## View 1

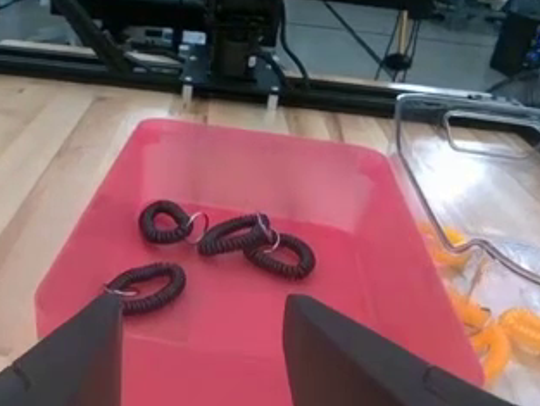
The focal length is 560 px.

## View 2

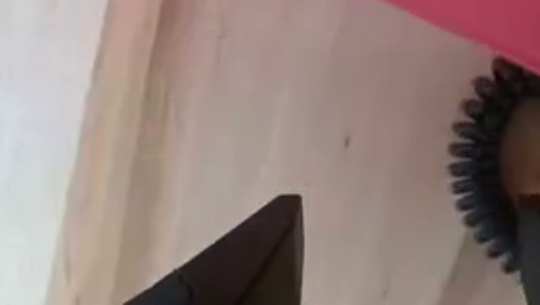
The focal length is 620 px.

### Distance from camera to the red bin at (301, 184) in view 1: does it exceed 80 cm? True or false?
false

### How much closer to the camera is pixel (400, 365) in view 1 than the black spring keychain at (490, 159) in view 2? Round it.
3 cm

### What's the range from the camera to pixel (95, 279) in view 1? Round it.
33 cm

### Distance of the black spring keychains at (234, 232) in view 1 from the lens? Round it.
41 cm

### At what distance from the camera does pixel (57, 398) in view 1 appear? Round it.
6 cm

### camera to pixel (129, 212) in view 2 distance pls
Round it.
15 cm

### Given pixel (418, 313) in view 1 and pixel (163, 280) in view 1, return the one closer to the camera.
pixel (418, 313) in view 1

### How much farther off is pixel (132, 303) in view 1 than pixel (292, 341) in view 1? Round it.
22 cm

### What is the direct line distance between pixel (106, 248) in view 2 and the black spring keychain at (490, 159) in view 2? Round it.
9 cm

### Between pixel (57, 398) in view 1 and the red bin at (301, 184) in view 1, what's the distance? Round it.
40 cm

